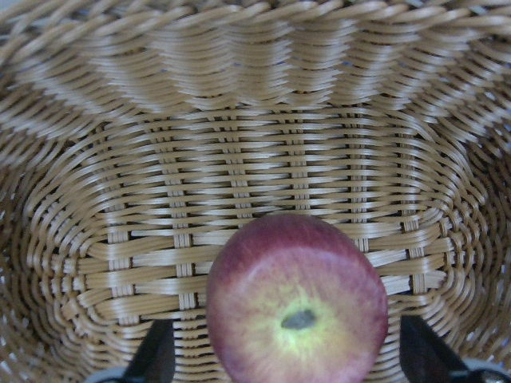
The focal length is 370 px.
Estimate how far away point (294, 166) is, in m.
0.190
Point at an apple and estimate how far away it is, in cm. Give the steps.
Position in the image: (297, 314)
Endpoints: (207, 298), (386, 298)
Apparent size = 386 - 207 = 179 px
True size ≈ 6.6 cm
Depth = focal length × true size / apparent size = 370 × 6.6 / 179 = 13.6 cm
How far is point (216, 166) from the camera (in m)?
0.186
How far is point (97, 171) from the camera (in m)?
0.183
